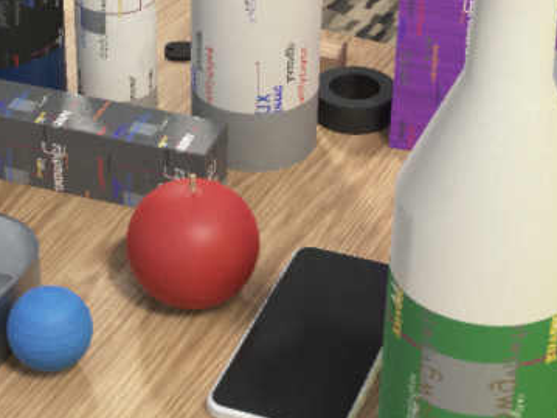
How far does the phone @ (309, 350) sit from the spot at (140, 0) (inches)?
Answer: 10.5 inches
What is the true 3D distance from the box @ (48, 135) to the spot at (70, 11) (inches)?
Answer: 9.0 inches
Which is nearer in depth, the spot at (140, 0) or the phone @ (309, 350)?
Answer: The phone @ (309, 350)
